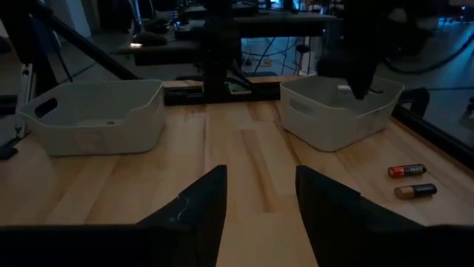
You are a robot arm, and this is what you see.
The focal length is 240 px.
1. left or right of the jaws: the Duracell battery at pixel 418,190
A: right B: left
A: right
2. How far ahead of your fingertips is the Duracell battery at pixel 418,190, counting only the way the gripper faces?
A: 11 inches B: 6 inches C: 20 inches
B: 6 inches
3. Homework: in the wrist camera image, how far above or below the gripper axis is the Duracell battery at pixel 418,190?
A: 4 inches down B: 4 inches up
A: 4 inches down
